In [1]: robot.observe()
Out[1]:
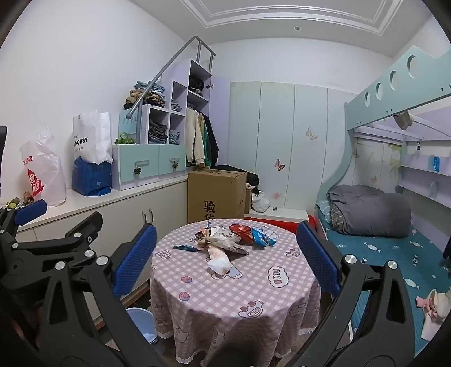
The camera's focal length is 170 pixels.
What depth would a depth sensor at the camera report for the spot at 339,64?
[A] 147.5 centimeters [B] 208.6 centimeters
[A] 147.5 centimeters
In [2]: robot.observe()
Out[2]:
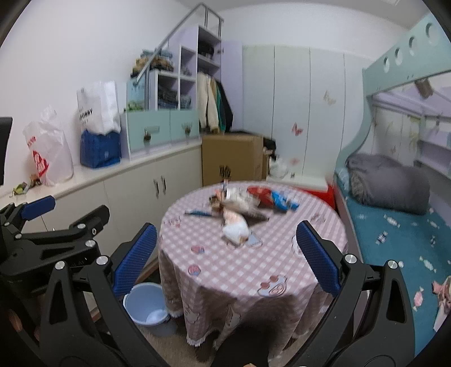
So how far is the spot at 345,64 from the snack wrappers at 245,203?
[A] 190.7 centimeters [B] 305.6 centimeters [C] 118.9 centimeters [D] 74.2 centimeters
[A] 190.7 centimeters
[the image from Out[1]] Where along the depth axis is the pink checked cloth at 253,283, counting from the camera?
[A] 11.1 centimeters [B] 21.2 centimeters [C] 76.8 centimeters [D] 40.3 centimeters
[D] 40.3 centimeters
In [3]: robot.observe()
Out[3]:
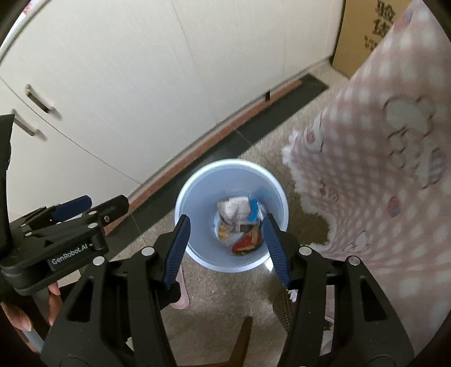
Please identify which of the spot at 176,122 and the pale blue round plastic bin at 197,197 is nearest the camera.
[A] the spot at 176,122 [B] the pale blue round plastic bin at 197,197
[B] the pale blue round plastic bin at 197,197
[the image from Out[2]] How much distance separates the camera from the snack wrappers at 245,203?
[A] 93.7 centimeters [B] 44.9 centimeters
[B] 44.9 centimeters
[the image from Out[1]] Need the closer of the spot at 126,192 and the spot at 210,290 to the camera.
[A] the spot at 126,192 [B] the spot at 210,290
[B] the spot at 210,290
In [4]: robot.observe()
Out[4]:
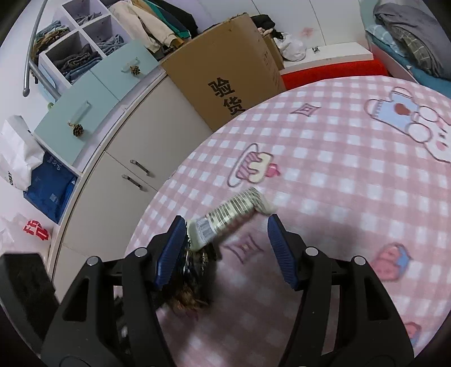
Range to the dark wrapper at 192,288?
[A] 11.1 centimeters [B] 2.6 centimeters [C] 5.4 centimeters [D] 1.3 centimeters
[A] 11.1 centimeters
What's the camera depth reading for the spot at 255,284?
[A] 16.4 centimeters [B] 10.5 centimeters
[B] 10.5 centimeters
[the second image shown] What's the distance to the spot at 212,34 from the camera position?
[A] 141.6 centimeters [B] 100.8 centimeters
[A] 141.6 centimeters
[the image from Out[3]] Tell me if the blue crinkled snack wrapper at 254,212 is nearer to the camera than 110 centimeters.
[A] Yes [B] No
[A] Yes
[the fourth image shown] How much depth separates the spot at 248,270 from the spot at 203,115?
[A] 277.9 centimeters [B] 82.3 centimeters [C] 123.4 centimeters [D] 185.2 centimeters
[B] 82.3 centimeters
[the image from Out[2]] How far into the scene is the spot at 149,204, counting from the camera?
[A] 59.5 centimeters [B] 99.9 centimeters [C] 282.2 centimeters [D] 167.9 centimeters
[B] 99.9 centimeters
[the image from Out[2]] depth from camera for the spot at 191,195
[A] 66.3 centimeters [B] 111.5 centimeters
[A] 66.3 centimeters
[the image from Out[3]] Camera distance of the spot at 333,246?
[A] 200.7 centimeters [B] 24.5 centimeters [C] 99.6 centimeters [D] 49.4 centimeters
[B] 24.5 centimeters
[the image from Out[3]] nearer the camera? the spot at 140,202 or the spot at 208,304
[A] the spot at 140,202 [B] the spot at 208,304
[B] the spot at 208,304
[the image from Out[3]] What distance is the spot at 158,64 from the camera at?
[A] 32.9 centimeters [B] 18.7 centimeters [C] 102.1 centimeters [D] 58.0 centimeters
[A] 32.9 centimeters
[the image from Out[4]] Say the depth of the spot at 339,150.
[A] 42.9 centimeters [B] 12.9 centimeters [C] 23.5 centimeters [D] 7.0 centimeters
[B] 12.9 centimeters
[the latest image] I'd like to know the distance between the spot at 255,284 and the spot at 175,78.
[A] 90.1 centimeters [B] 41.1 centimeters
[A] 90.1 centimeters
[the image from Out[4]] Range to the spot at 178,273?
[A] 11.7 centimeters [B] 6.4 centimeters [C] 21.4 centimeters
[A] 11.7 centimeters
